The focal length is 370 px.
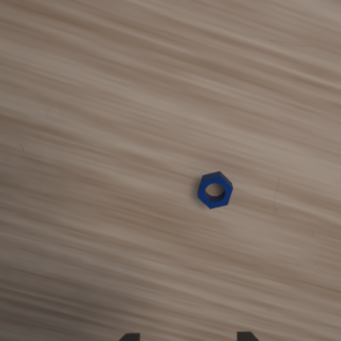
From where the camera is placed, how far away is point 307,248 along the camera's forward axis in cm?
23.7

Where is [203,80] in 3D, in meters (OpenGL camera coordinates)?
(0.019, 0.051, -0.210)

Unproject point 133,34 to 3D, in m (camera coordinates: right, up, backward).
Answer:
(-0.020, 0.075, -0.206)

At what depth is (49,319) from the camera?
0.273 m

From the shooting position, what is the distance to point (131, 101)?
21.8cm

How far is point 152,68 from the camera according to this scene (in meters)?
0.211

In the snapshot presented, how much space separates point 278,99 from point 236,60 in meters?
0.034

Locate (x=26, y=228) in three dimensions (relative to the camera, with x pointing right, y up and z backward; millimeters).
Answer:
(-93, -38, -251)

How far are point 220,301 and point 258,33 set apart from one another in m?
0.177

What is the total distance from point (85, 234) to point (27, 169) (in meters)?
0.054

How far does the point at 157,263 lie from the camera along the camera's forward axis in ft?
0.822

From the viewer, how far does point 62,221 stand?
0.247 metres

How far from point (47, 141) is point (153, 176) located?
67 millimetres

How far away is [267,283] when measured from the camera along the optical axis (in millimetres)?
248

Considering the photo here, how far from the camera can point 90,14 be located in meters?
0.205

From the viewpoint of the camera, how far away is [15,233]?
253mm
